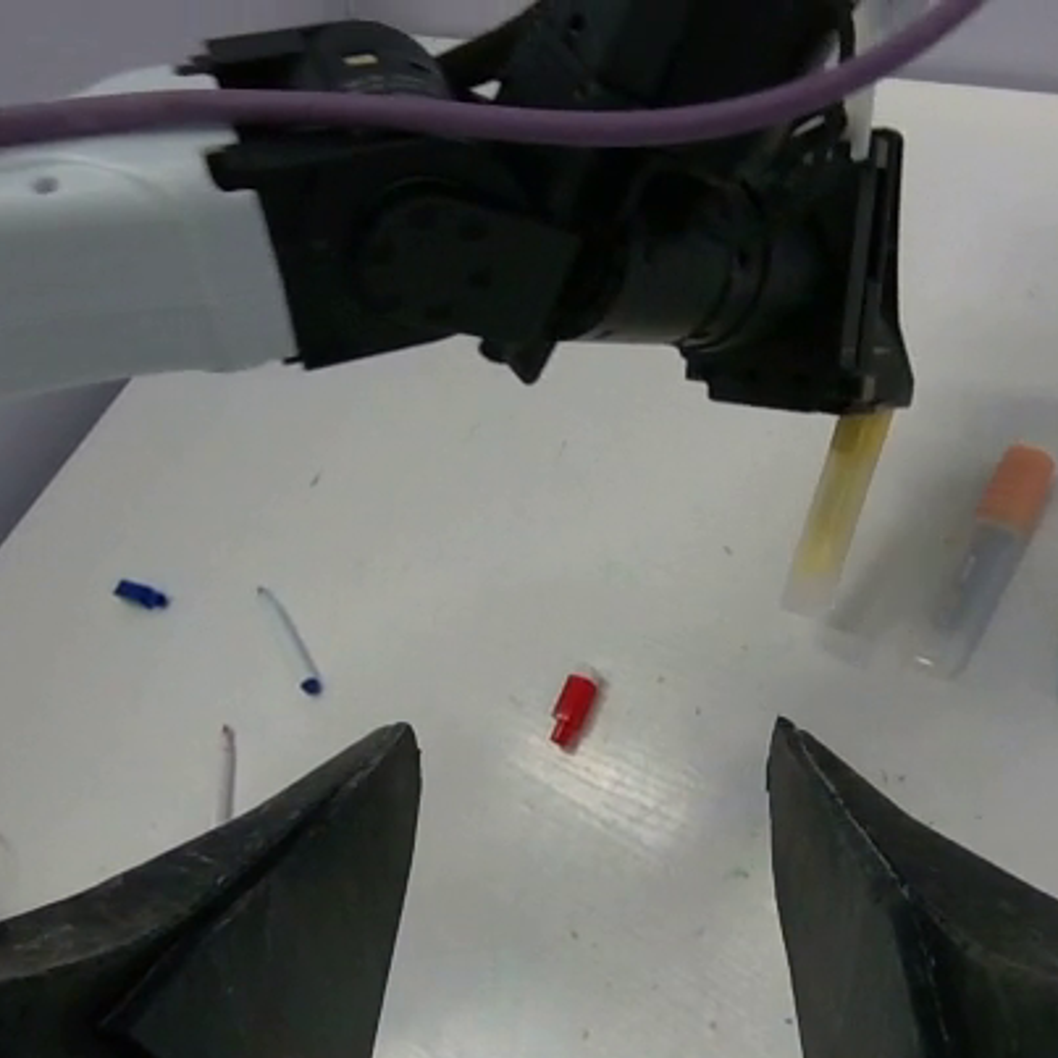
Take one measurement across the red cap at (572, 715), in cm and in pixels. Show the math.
Real size ≈ 3.8 cm
Endpoints: (559, 749), (588, 676)
Size in pixels = sqrt((588 - 559)^2 + (749 - 676)^2) = 79 px
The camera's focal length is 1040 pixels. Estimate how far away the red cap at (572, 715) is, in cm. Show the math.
Distance = focal length * real size / size in pixels = 1040 * 3.8 / 79 = 50.0 cm
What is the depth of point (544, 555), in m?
0.564
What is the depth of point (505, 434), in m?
0.614
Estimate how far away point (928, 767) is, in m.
0.446
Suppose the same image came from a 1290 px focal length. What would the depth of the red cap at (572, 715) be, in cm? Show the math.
Distance = focal length * real size / size in pixels = 1290 * 3.8 / 79 = 62.1 cm
